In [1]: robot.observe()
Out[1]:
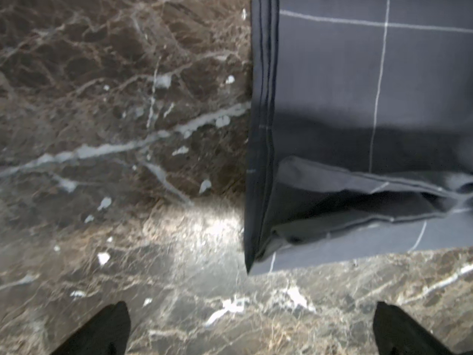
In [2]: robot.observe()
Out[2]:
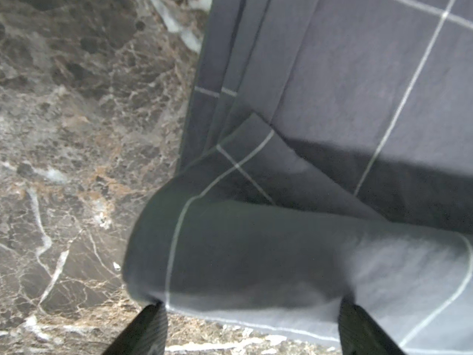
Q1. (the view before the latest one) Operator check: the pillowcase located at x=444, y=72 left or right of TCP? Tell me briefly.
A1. The answer is right.

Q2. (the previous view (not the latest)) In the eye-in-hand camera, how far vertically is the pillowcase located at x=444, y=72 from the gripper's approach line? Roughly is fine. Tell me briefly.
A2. 7 cm up.

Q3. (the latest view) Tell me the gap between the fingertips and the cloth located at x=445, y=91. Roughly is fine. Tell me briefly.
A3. Around 10 cm, I'd say.

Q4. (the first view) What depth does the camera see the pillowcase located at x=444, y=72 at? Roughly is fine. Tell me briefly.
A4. Maybe 15 cm.

